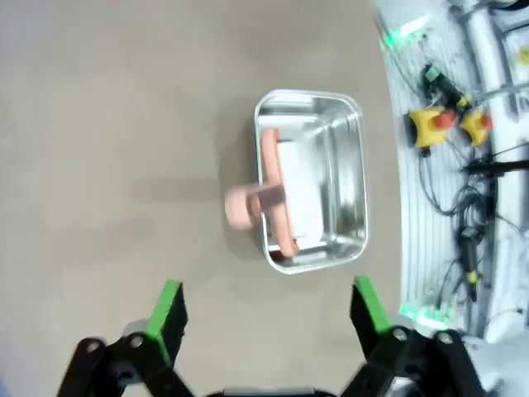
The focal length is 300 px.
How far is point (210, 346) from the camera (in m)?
0.33
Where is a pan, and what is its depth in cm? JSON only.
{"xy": [331, 182], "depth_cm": 37.5}
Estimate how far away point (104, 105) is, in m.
0.28
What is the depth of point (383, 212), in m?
0.41
